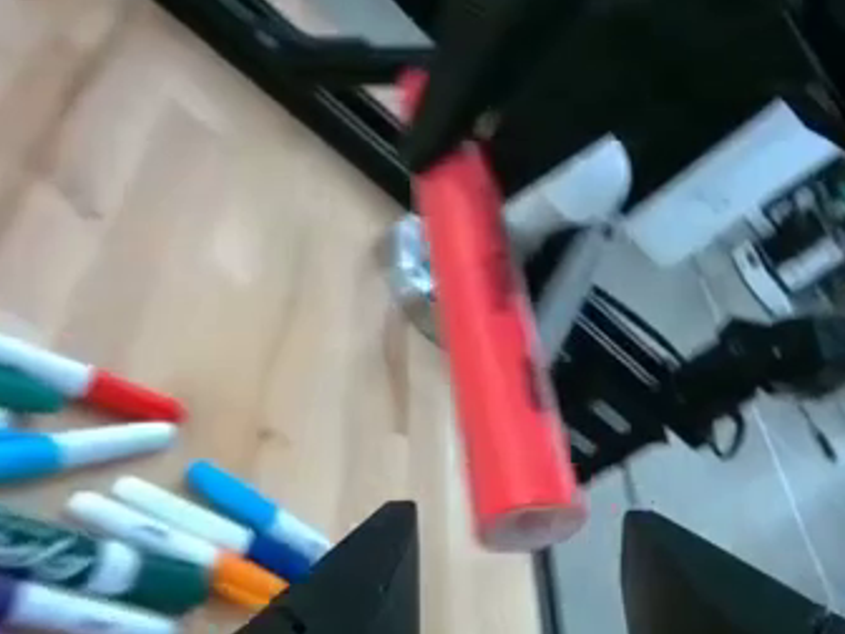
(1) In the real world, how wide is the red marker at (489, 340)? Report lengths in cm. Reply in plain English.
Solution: From the image, the width of the red marker at (489, 340) is estimated at 1.7 cm.
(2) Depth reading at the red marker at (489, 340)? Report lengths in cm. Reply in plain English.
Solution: The distance from the camera to the red marker at (489, 340) is 14.5 cm.
